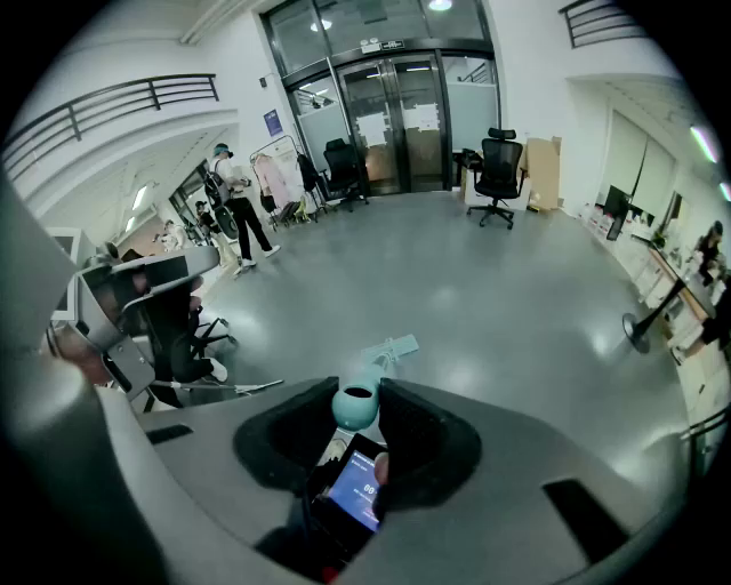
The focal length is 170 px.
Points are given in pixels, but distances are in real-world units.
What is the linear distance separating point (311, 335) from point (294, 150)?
289.6 centimetres

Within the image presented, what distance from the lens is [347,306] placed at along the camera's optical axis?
140.7cm

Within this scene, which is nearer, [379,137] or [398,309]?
[398,309]

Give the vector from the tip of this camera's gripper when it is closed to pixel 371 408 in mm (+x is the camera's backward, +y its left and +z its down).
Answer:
(17, -10, 15)

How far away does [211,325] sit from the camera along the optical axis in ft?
4.578

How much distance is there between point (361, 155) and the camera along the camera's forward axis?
248.3cm

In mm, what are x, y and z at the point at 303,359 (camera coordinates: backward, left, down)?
(-1167, 454, 486)

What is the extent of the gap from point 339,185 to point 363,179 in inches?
18.22

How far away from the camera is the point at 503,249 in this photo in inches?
58.07

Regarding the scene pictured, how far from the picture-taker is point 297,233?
8.613 feet

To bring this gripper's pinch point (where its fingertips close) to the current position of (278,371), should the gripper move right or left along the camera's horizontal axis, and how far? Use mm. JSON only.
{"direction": "left", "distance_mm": 638}

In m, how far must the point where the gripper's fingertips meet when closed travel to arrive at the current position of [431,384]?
1.005

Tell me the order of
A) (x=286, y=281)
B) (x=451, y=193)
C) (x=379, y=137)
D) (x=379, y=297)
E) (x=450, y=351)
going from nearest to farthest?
(x=450, y=351) → (x=379, y=297) → (x=286, y=281) → (x=379, y=137) → (x=451, y=193)

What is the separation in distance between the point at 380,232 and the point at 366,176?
146.2 cm

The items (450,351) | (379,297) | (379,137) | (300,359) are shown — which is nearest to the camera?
(450,351)

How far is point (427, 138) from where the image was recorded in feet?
6.942

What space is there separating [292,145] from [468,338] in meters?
3.447

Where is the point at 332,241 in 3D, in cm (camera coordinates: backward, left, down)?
(-217.5, 42.8, -66.3)

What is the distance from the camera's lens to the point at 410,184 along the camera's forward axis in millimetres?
2722

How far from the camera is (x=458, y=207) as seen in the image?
221.2 cm

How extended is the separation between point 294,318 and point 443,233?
181.4 cm

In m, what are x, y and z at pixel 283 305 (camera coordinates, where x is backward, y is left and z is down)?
(-1.572, 0.792, 0.127)

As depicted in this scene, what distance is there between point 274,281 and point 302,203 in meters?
1.531

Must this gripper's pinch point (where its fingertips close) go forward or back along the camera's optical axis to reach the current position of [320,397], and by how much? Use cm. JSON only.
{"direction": "back", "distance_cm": 2.4}

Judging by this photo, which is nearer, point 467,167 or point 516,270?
point 516,270

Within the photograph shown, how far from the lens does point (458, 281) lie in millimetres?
1336
